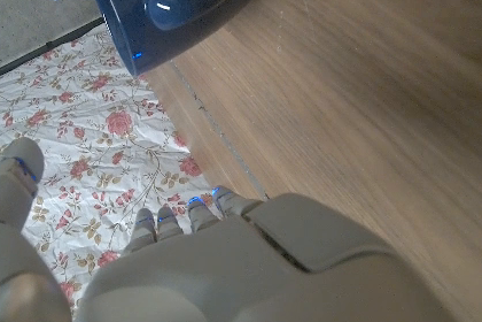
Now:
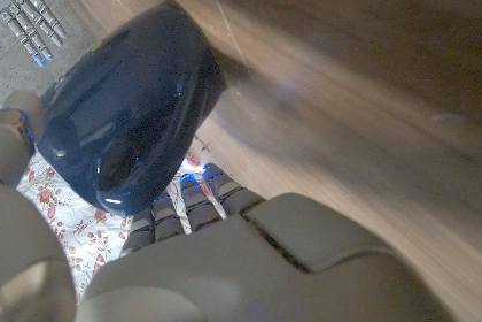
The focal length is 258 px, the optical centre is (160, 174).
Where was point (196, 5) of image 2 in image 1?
out of view
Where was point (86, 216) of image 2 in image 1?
[61, 171]
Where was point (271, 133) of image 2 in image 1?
[294, 30]
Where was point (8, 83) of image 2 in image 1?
[5, 23]
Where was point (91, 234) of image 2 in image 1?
[63, 188]
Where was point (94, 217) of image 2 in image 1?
[70, 173]
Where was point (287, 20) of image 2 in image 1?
out of view
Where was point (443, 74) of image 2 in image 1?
out of view
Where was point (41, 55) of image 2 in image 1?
out of view
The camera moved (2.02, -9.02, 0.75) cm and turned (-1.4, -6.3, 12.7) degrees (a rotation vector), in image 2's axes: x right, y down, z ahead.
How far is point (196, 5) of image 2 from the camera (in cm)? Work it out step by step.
Match in image 1: out of view, so can't triangulate
Depth by eye ≈ 12.6 cm
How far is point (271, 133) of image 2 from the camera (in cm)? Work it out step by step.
Match in image 1: (294, 30)
Lens distortion: small, but non-square pixels can throw off triangulation
Depth by eye ≈ 15.3 cm
